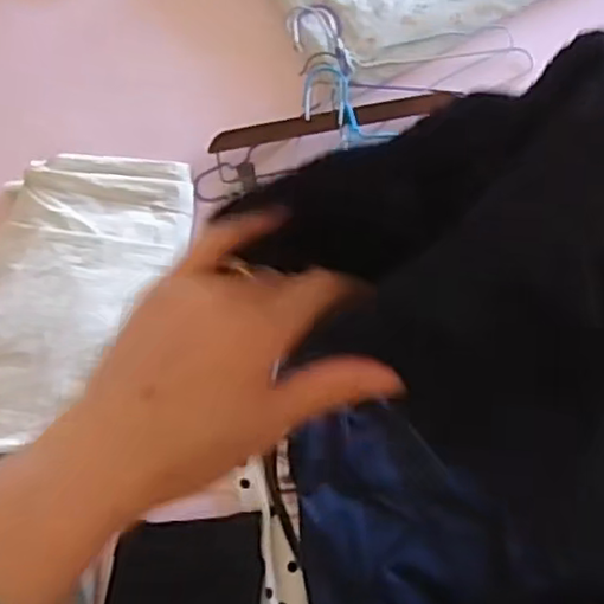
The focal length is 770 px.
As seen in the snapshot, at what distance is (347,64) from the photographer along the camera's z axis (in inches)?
36.59

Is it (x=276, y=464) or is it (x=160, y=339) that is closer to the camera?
(x=160, y=339)

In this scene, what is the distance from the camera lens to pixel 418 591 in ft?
2.72

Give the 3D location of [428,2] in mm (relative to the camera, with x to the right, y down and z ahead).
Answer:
(159, -379, 922)

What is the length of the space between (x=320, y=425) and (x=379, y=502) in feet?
0.33

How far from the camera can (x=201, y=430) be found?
1.039ft

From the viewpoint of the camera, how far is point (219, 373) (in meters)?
0.32

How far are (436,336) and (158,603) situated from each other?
65.9cm

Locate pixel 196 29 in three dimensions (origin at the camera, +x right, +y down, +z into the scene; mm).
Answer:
(-150, -395, 1100)

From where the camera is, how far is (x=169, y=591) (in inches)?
34.61

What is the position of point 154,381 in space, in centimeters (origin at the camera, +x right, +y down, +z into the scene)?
(-5.5, 3.0, 31.9)

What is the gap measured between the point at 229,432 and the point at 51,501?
0.07m

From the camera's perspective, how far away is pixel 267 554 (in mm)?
867

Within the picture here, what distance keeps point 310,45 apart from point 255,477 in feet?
1.67

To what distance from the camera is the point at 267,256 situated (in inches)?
14.22

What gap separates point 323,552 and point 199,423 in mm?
568

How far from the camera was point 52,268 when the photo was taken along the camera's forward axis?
0.89 m

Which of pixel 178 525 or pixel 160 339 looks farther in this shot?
pixel 178 525

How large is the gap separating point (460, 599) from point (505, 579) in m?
0.05

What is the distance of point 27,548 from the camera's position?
0.997ft
